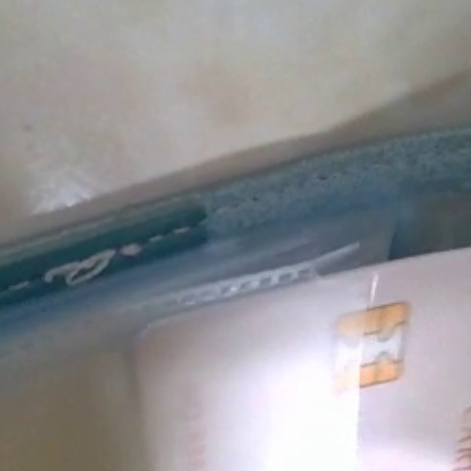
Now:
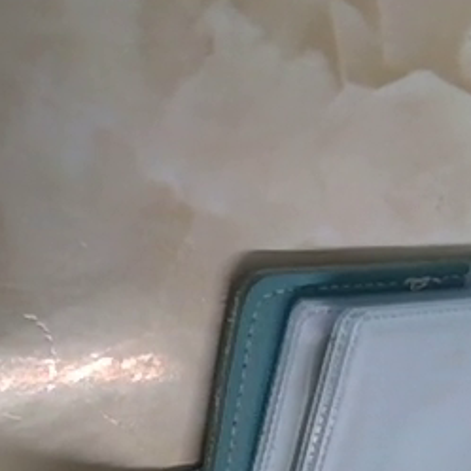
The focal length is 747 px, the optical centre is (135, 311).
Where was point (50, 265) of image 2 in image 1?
out of view
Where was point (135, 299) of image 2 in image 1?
out of view
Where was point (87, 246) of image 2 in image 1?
out of view
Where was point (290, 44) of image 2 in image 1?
out of view
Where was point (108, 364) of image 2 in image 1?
out of view
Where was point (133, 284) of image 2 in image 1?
out of view
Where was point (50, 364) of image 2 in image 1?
out of view
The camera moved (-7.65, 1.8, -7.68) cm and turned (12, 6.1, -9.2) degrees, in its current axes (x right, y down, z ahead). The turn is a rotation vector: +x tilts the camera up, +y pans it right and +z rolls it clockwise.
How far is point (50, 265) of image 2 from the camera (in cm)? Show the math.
In image 1: out of view, so can't triangulate
Depth by eye ≈ 11.4 cm
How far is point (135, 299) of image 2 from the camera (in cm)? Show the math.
In image 1: out of view, so can't triangulate
Depth by eye ≈ 12.3 cm
